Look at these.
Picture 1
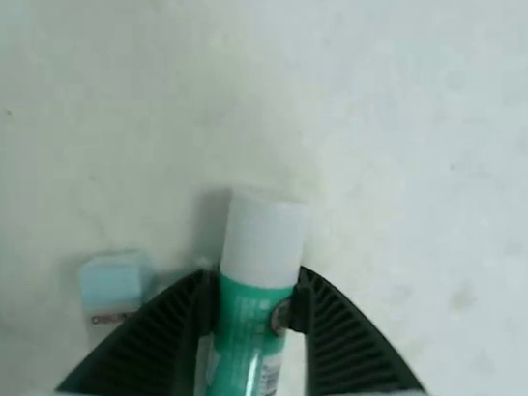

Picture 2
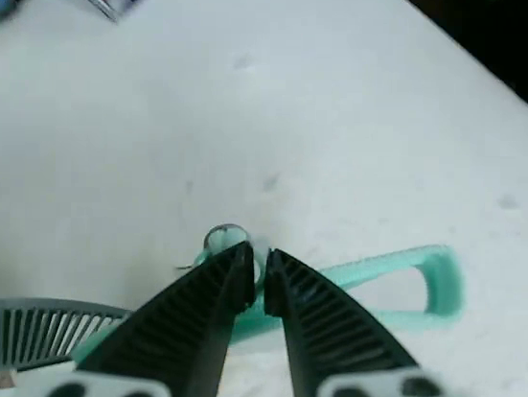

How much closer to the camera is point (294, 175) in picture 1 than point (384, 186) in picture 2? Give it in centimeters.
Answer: 23.3
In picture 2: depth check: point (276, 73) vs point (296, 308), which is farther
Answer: point (276, 73)
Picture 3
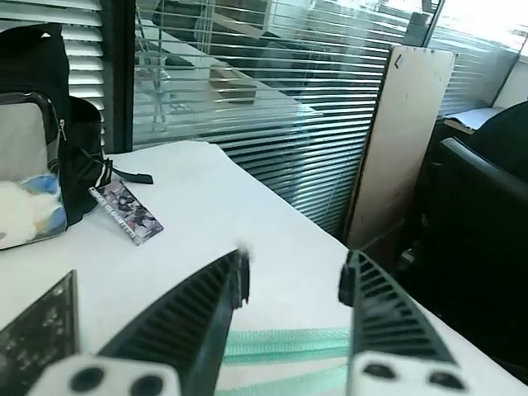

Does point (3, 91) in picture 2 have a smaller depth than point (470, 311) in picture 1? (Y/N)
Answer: N
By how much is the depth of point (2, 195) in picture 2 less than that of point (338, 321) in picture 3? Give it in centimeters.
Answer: 10.4
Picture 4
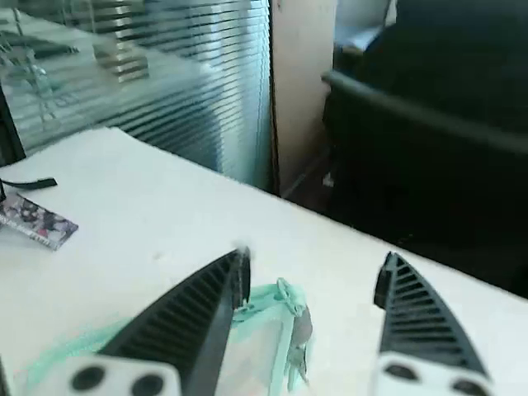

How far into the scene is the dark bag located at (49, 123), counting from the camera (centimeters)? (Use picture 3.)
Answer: 39.9
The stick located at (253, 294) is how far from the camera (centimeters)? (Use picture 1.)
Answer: 11.6
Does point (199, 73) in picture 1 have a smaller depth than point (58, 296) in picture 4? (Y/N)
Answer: Y
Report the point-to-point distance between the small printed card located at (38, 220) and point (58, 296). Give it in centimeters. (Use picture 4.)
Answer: 12.4
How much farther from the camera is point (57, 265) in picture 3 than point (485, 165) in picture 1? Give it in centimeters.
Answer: 28.6
